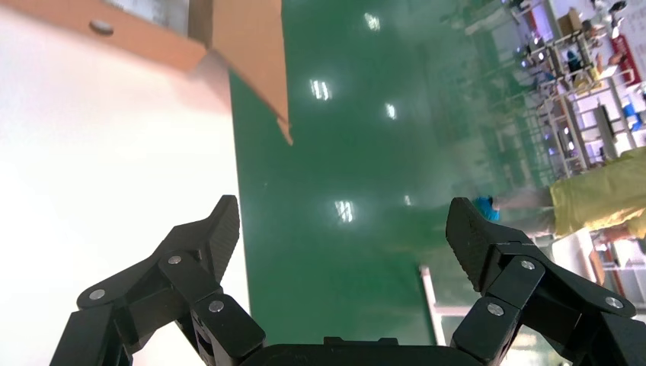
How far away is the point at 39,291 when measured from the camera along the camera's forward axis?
25.5 cm

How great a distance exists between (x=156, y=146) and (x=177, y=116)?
0.138 ft

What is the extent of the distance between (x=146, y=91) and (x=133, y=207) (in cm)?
12.1

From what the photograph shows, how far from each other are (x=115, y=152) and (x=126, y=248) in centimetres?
9.0

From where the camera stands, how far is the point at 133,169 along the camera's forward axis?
314 mm

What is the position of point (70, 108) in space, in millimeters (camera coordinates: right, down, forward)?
(-227, -70, 294)

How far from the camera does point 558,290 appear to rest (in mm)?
98

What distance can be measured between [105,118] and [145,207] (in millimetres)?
91

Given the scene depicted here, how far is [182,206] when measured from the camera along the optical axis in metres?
0.335

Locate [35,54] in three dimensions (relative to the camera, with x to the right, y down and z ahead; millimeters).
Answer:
(-253, -115, 288)

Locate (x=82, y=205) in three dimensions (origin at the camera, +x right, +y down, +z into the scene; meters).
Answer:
(-0.208, 0.016, 0.283)

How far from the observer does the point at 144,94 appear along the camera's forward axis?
13.27 inches

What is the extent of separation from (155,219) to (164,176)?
4.4cm

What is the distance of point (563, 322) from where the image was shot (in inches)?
3.72

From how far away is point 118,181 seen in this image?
304mm

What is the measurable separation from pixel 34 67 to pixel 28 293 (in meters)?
0.189

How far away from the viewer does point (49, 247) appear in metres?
0.264

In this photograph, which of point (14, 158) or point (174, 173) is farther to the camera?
point (174, 173)

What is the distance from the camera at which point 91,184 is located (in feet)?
0.953
